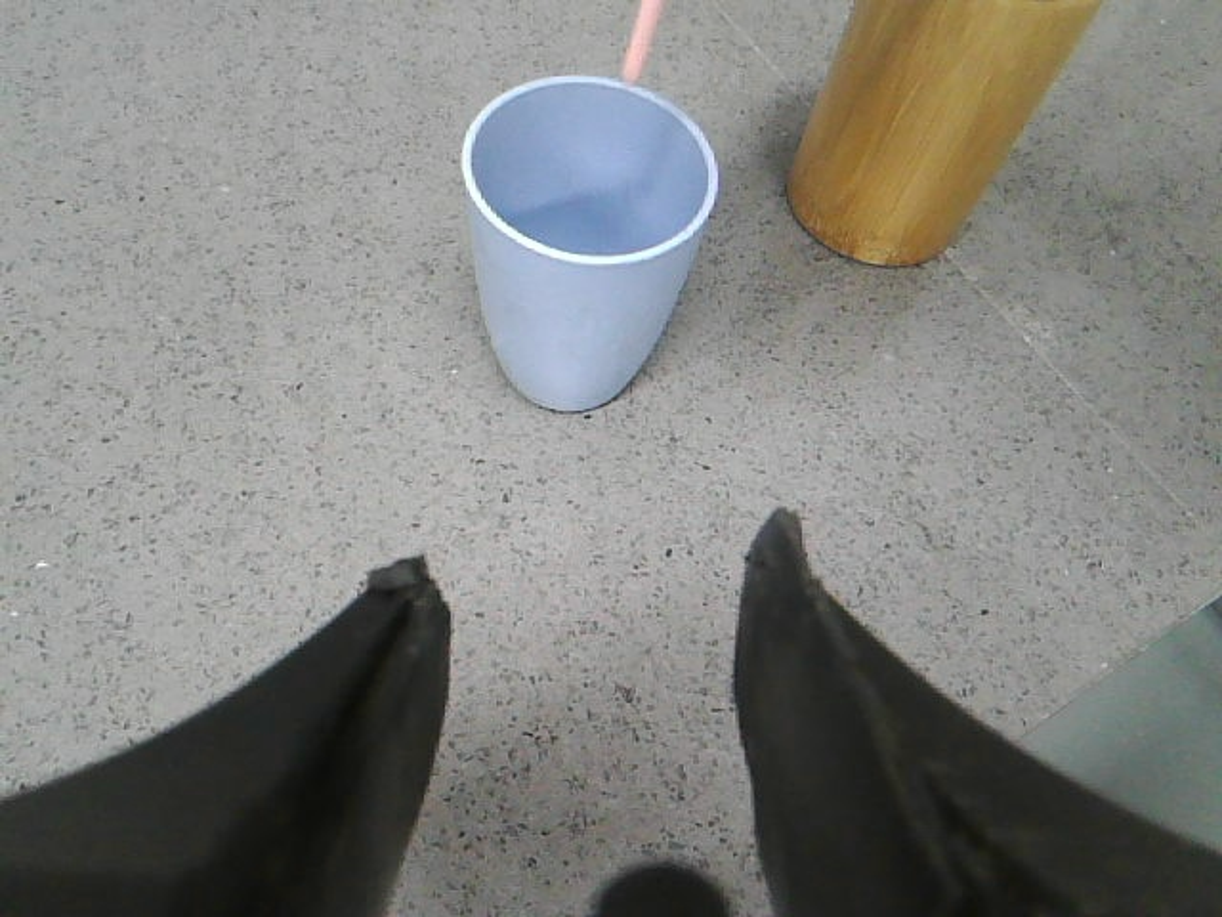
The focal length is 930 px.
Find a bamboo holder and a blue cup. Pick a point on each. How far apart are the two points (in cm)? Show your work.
Bamboo holder: at (930, 94), depth ≈ 34.5 cm
Blue cup: at (587, 172), depth ≈ 32.9 cm
Difference in the image plane ≈ 12.9 cm
Depth difference = 34.5 − 32.9 = 1.6 cm
Straight-line distance = √(difference in the image plane² + depth difference²) = √(12.9² + 1.6²) = 13.0 cm
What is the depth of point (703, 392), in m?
0.374
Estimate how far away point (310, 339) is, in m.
0.368
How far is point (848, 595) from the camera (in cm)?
33.6
